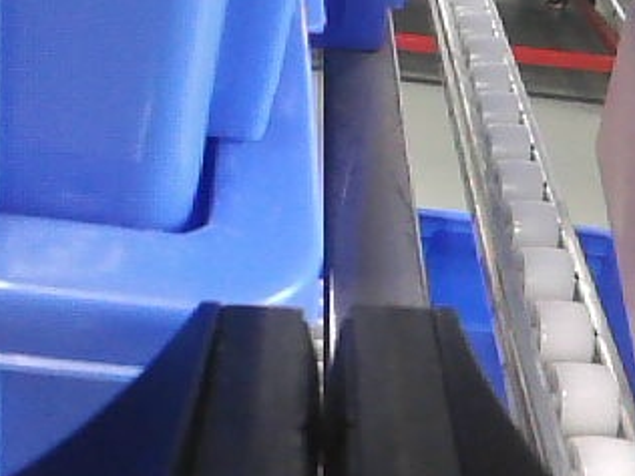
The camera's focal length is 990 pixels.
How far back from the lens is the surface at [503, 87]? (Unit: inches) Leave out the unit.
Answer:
22.9
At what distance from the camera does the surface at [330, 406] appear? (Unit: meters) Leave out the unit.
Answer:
0.100
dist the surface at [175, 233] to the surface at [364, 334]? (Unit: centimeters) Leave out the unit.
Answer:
7.6
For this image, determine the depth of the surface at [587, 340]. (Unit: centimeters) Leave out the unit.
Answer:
41.8
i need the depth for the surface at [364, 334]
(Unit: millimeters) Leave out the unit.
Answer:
107
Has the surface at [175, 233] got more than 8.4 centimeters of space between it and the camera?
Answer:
Yes
